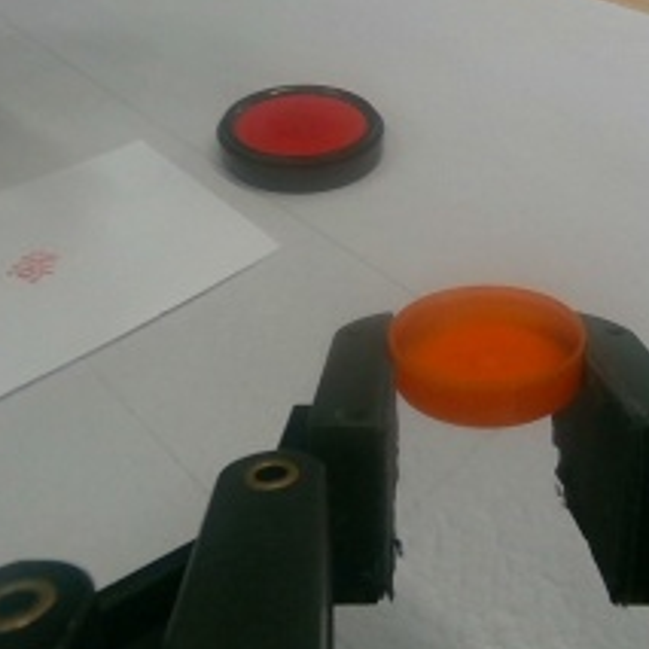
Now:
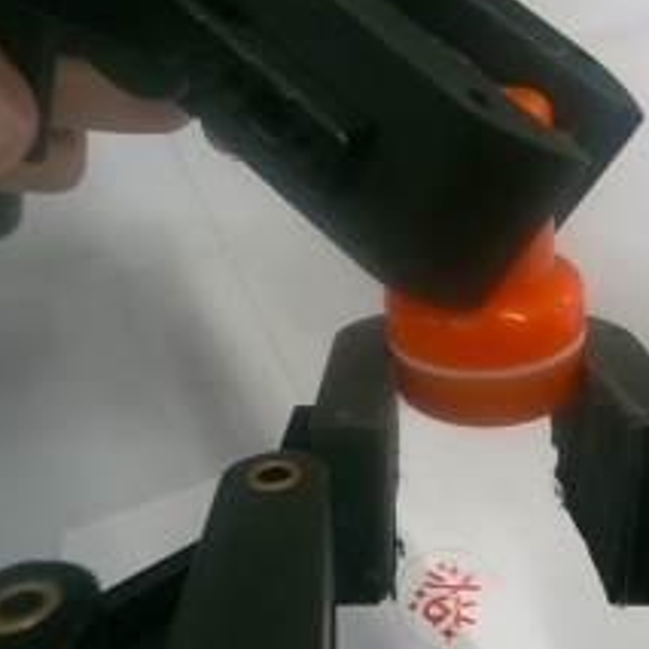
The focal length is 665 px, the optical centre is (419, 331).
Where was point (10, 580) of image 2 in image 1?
on the gripper
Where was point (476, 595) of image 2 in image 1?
[56, 261]
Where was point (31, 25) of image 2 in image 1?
out of view
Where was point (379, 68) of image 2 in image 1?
moved
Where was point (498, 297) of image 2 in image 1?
moved
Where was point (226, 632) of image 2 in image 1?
on the gripper
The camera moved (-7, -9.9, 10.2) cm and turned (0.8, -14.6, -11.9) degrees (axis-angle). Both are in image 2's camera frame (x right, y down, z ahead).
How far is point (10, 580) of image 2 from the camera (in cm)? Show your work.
Match in image 1: it moves with the camera, so can't triangulate
Depth ≈ 5.8 cm
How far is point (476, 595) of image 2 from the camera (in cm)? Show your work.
Match in image 1: (56, 261)
Lens distortion: small
Corrected for the turn = (56, 261) rotated by (-0.8, 14.6, 11.9) degrees = (271, 227)
Shift in y = 227 - 595 = -368 px
Pixels from centre = 227 - 331 = -104 px
Depth = (focal length × move down - pixels from centre × move ahead) / shift = (665 × (-9.9) - (-104) × 10.2) / (-368) = (-6583.5 - (-1060.8)) / (-368) = -5522.7 / (-368) = 15.0 cm
